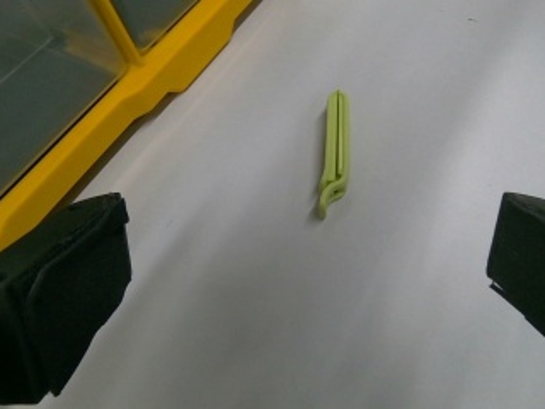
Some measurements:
- depth of the light green clip at <334, 154>
- Approximately 166 mm.
- Which sits closer to the camera, the point at <527, 99> or the point at <494, 372>, in this frame?
- The point at <494, 372>, I think.
- Is the point at <363, 299> nearer the camera than the point at <399, 58>, or is it the reverse?
- The point at <363, 299> is closer.
- For the point at <522, 213> and the point at <312, 159>, whose distance to the camera is larger?
- The point at <312, 159> is farther.
- Measure the straight-line distance from the point at <494, 372> to the light green clip at <334, 154>.
- Looks like 103 mm.
